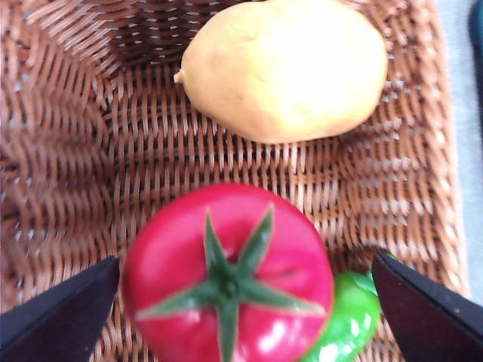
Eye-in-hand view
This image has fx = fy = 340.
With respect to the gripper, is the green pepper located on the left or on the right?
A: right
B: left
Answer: A
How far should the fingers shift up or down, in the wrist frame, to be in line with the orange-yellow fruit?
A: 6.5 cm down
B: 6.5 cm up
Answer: B
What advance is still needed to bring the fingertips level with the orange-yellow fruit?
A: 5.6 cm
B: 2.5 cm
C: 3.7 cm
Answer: C
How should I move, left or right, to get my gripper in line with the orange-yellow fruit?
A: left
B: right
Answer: B
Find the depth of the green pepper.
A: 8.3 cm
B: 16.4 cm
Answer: B
